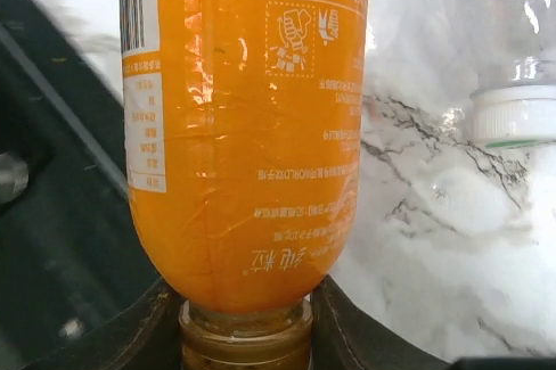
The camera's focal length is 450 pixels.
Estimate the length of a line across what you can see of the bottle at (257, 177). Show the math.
Real span ≈ 6.0 cm
Opposite edges: (128, 177), (358, 177)
Span in the image = 358 - 128 = 230 px
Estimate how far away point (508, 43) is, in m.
0.187
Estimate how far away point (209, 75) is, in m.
0.095
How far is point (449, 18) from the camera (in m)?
0.194
